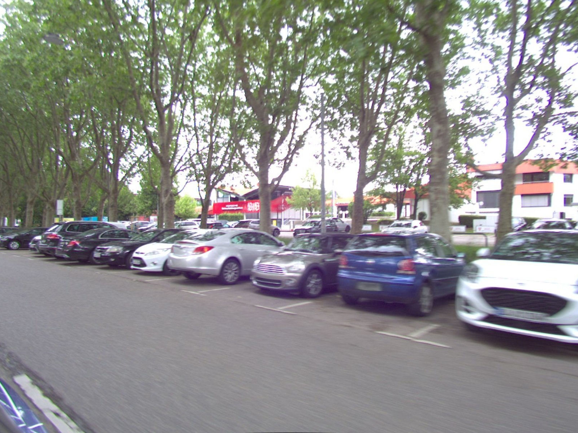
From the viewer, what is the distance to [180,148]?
4062 cm

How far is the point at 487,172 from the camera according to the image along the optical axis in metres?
16.1

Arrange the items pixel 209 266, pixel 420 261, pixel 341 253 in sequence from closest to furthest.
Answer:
1. pixel 420 261
2. pixel 341 253
3. pixel 209 266

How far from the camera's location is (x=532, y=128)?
19346 millimetres

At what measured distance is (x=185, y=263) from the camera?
905cm

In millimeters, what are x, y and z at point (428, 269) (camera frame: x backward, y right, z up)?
(-5765, 2235, -832)

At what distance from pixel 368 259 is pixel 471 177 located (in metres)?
35.6

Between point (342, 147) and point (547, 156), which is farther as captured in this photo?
point (342, 147)

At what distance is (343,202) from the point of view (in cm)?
7356

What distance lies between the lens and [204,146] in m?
36.1

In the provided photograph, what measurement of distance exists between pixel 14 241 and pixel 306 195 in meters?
32.5

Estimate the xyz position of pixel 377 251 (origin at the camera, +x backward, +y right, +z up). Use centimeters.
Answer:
(-637, 157, -61)

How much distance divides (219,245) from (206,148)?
28.6 m

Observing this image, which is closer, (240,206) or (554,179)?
(554,179)

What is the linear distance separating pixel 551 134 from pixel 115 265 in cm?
2128

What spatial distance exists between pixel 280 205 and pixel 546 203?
3655 cm

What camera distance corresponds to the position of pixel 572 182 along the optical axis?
4197cm

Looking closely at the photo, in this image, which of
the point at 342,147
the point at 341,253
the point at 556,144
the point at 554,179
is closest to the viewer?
the point at 341,253

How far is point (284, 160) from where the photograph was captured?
23509 millimetres

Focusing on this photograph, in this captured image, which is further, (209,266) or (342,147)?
(342,147)

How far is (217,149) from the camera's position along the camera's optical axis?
3403 centimetres

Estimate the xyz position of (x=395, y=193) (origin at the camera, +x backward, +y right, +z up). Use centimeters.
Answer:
(-4238, 1258, 260)

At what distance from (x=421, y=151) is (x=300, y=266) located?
35068 millimetres
